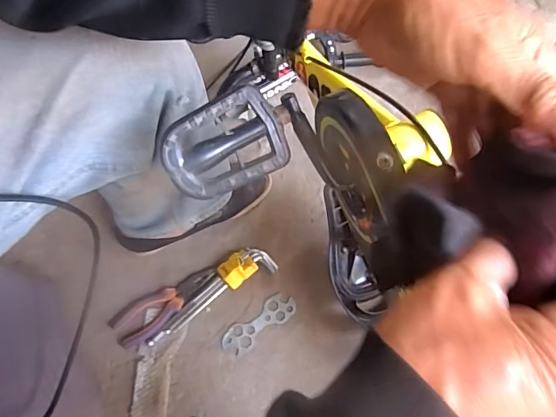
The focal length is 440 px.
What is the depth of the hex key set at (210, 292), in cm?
70.7
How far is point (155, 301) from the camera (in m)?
0.700
